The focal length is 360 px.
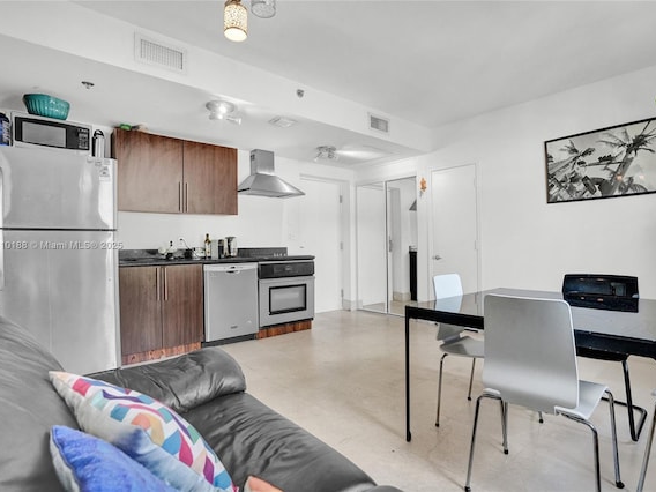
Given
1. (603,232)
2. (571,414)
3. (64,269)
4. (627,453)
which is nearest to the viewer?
(571,414)

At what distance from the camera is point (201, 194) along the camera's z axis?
423 cm

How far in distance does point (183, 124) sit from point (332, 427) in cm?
322

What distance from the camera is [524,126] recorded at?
3.97 m

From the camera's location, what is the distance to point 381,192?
6309 mm

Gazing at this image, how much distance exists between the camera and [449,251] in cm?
469

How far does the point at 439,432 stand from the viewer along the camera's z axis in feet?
6.73

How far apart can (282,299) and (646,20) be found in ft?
13.7

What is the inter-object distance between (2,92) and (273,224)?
9.90ft

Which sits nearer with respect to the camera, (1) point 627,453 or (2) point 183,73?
(1) point 627,453

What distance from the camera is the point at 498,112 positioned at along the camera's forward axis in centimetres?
420

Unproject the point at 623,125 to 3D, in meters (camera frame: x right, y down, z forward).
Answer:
(2.80, -1.14, 3.25)

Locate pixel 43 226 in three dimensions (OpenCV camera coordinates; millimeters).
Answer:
(-2059, -138, 2693)

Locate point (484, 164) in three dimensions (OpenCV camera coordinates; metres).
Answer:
(1.95, -1.01, 4.33)

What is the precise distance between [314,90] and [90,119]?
223 cm

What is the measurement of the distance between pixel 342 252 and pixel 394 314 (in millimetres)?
1352

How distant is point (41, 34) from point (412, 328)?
172 inches

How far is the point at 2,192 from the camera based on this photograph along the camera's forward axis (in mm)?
2568

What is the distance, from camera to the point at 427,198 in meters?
4.97

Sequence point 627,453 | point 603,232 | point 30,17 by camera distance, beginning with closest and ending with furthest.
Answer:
point 627,453, point 30,17, point 603,232

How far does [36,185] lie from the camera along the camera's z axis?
267cm

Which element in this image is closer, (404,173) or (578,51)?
(578,51)

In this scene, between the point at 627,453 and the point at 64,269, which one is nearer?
the point at 627,453
